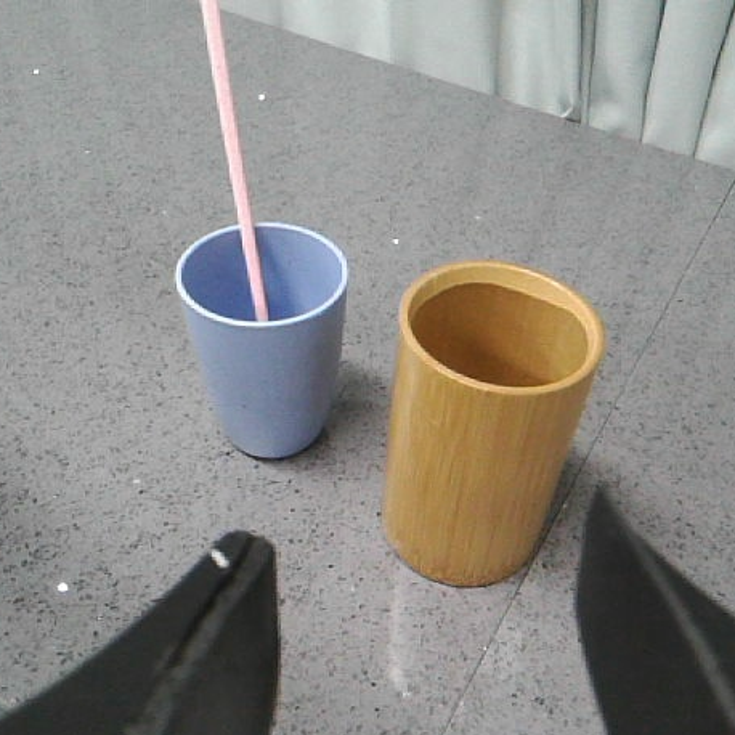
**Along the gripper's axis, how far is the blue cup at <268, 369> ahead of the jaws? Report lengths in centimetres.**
23.5 cm

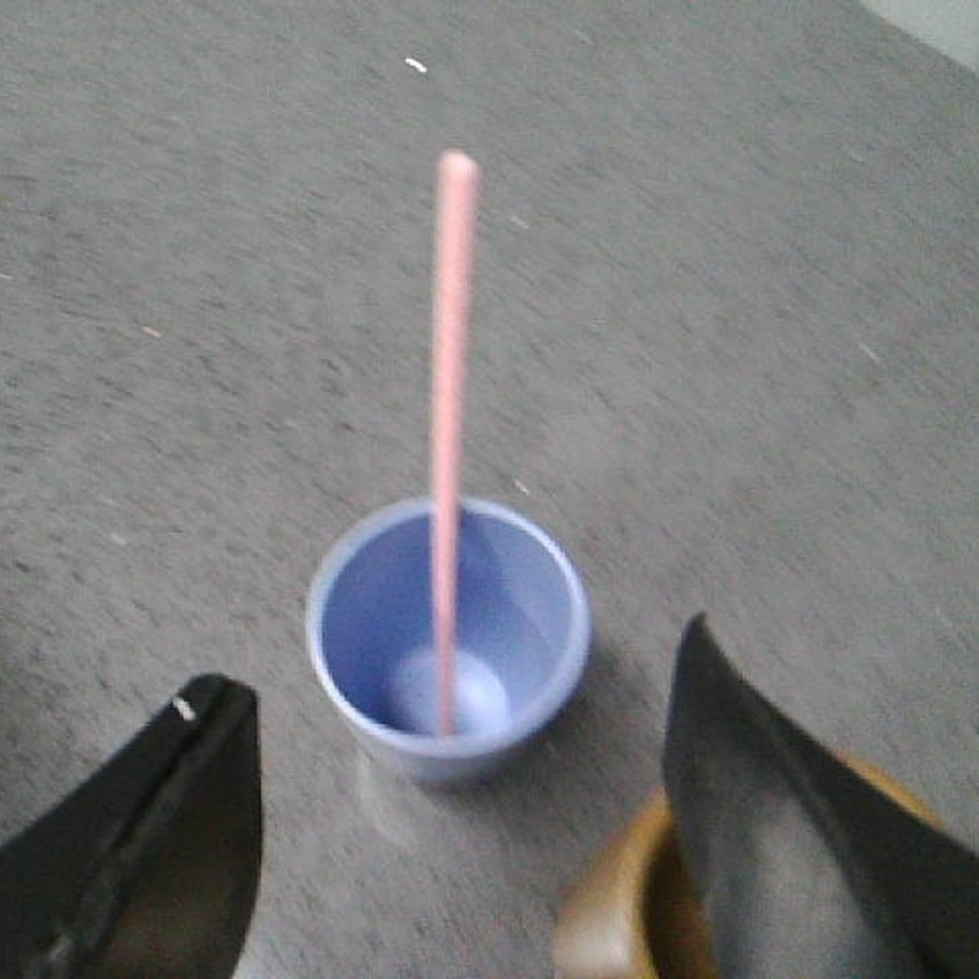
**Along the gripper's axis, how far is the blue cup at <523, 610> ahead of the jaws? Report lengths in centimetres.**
19.5 cm

